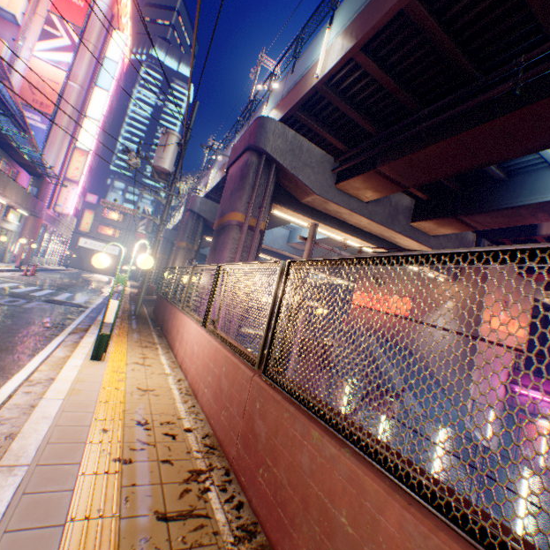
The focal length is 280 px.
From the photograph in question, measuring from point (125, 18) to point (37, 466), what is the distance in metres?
47.9

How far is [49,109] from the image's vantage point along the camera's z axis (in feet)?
84.4

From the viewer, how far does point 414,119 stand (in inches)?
371

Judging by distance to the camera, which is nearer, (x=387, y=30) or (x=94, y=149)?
(x=387, y=30)

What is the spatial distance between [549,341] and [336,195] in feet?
42.8

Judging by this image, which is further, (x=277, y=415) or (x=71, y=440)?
(x=71, y=440)

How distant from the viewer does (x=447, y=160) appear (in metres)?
9.48

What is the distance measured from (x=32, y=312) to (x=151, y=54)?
97.5 metres

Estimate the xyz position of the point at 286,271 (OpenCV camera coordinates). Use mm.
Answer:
(117, -40, 2876)

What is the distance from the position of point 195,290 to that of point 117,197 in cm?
8173

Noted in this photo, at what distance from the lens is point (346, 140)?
12.4 meters

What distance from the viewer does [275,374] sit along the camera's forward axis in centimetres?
263

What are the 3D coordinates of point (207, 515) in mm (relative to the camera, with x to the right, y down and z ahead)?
(-556, 1962, 2333)

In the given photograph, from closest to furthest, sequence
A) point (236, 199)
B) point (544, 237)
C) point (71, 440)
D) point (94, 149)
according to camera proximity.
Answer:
1. point (71, 440)
2. point (236, 199)
3. point (544, 237)
4. point (94, 149)

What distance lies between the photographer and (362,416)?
45.8 feet

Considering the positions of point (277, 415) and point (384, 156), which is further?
point (384, 156)

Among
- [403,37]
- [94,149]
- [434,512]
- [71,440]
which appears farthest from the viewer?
[94,149]

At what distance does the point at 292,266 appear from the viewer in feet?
9.33

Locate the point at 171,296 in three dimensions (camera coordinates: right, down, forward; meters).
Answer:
(-3.46, 0.70, 9.49)

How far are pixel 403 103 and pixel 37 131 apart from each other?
31.1 metres

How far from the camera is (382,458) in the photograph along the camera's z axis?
4.95ft

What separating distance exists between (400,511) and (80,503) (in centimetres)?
229

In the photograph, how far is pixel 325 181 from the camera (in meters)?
13.0
